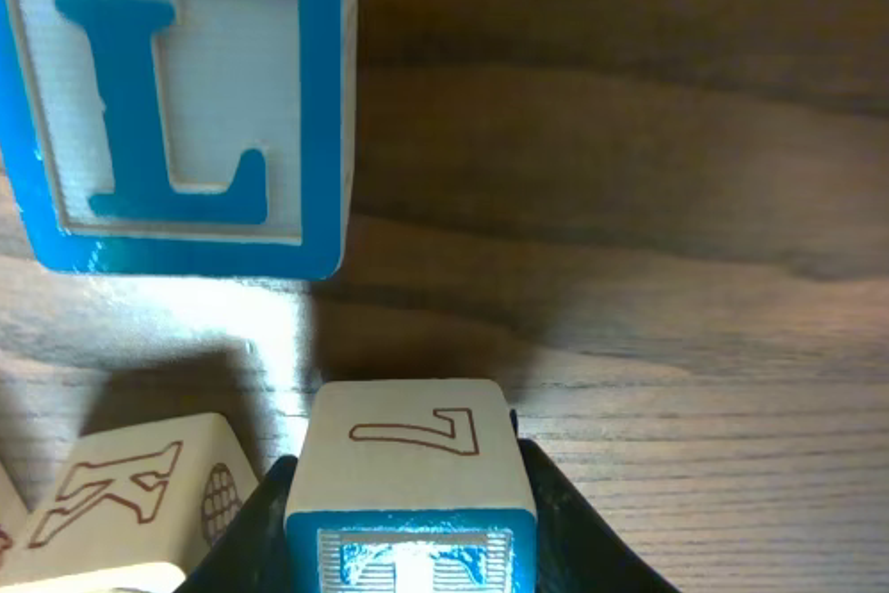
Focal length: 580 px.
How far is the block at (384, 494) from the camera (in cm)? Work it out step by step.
Real size ≈ 3.0 cm
Edges: (291, 494), (530, 494)
Size in pixels = 530 - 291 = 239 px
Depth = focal length × real size / size in pixels = 580 × 3.0 / 239 = 7.3 cm
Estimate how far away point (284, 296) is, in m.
0.093
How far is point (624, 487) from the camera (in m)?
0.116
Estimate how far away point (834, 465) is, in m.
0.115
